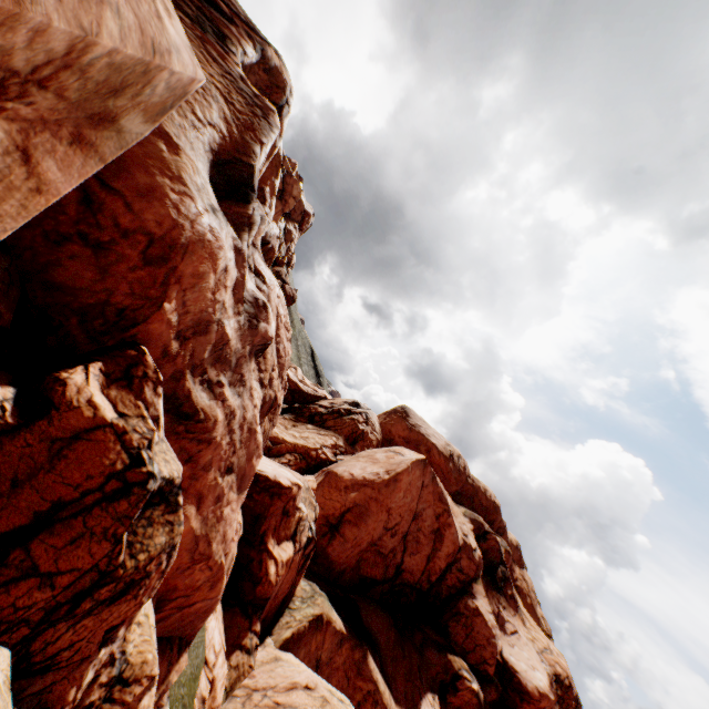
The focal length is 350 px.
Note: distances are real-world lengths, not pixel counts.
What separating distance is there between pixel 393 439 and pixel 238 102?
4189 cm

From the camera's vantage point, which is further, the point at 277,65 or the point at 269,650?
the point at 269,650

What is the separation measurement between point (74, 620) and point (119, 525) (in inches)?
31.9

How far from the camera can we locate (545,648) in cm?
3647

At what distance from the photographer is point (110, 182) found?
115 inches

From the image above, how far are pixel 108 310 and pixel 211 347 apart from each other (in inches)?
57.6

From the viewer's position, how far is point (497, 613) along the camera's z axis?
113 feet

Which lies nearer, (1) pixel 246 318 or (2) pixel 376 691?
(1) pixel 246 318

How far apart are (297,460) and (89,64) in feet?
119

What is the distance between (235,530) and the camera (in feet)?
22.0

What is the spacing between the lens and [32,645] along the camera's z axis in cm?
259

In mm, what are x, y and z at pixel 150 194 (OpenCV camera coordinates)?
(-1797, -1408, 3117)

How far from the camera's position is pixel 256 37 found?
6.32 meters

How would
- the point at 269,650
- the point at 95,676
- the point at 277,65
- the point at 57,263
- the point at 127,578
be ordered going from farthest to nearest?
the point at 269,650
the point at 277,65
the point at 95,676
the point at 127,578
the point at 57,263

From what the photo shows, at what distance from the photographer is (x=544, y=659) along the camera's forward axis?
3466 cm

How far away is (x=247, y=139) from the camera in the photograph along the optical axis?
15.9ft

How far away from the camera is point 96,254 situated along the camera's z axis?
9.76 ft

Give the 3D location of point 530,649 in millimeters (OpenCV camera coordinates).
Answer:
(16841, 28316, 34000)

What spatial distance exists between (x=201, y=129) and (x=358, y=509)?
84.5 ft

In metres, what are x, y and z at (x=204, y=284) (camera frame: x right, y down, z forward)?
(-1.67, -0.78, 3.94)

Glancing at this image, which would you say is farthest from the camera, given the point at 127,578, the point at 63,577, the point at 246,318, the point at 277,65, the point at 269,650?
the point at 269,650

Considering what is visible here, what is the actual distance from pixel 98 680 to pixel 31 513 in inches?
90.1

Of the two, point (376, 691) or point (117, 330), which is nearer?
point (117, 330)
